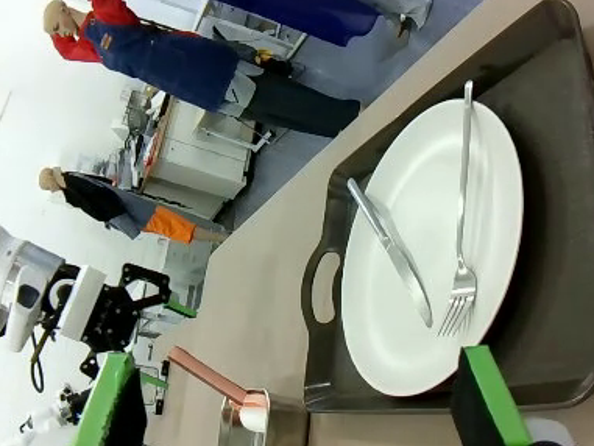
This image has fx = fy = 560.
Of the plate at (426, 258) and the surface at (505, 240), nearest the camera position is the surface at (505, 240).
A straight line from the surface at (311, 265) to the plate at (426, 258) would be 22.9 cm long.
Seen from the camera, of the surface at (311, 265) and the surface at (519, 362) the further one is the surface at (311, 265).
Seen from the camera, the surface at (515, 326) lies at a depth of 36.7 cm.
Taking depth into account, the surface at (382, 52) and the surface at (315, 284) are 214.4 cm apart.
